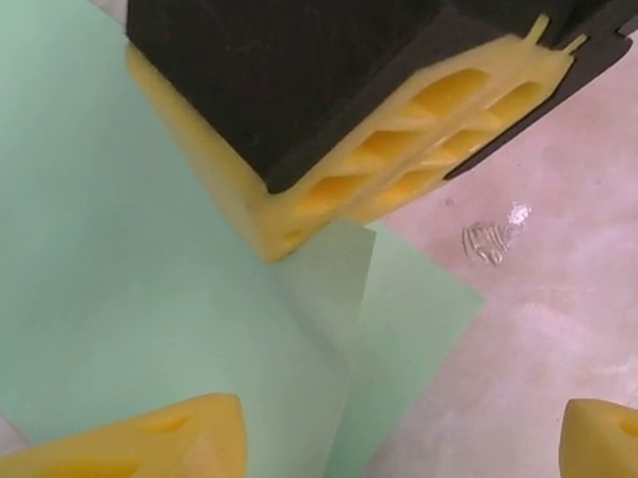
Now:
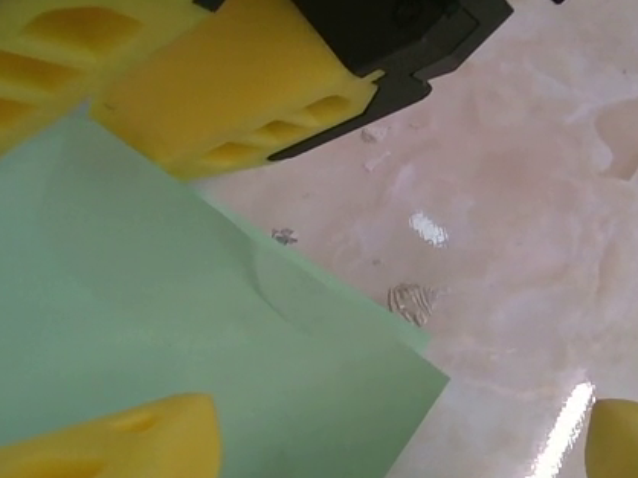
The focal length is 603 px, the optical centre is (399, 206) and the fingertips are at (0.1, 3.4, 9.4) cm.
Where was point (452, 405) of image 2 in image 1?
[529, 343]
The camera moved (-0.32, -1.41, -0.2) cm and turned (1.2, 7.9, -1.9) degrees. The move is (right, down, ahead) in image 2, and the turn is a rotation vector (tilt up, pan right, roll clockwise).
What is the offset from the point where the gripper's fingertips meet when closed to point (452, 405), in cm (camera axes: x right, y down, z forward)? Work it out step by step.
In image 1: (529, 343)
Lens distortion: small
Without the rotation = (529, 343) rotated by (-1.2, -7.9, 1.9) degrees = (440, 356)
Shift in y = 356 - 405 = -49 px
Pixels from centre = 356 - 206 = 150 px
Depth = (focal length × move down - pixels from centre × move ahead) / shift = (603 × (-1.41) - 150 × (-0.2)) / (-49) = (-850.23 - (-30)) / (-49) = -820.23 / (-49) = 16.7 cm
Right of the camera = (x - centre x) × depth / focal length = (452 - 399) × 16.7 / 603 = 1.5 cm
Down from the camera = (y - centre y) × depth / focal length = (405 - 206) × 16.7 / 603 = 5.5 cm
Offset = (right, down, depth) - fingertips = (1.5, 5.5, 16.7) - (0.1, 3.4, 9.4) = (1.4, 2.1, 7.3) cm
Between the fingers? no
